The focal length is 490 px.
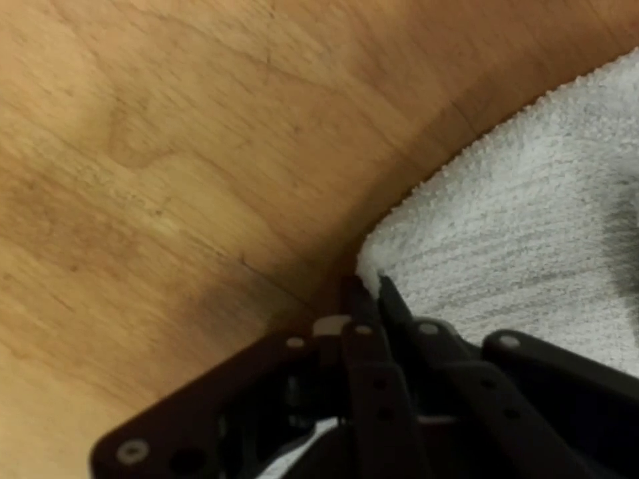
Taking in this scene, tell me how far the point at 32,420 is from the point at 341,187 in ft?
0.48

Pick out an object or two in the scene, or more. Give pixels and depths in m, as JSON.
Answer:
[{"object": "white towel", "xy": [536, 219], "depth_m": 0.182}]

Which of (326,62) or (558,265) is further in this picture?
(558,265)

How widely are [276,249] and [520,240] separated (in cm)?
8.8

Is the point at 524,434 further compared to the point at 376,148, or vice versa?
the point at 376,148

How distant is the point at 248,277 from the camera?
0.579 ft

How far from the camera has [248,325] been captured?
0.596 feet

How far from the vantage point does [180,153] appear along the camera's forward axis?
16.0 cm

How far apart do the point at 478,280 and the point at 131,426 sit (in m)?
0.14

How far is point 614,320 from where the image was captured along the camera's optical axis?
199 mm

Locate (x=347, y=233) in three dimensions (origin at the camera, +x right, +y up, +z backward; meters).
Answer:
(0.010, 0.002, -0.179)

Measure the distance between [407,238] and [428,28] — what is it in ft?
0.23

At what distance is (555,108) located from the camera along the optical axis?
0.553 feet

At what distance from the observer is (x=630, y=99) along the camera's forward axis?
169mm

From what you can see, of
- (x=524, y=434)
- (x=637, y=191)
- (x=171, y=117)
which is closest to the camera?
(x=524, y=434)

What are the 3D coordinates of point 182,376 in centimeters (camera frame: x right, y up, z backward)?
(-5.2, -5.2, -18.3)

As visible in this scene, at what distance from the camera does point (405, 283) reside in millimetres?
179

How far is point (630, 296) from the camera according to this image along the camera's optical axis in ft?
0.65
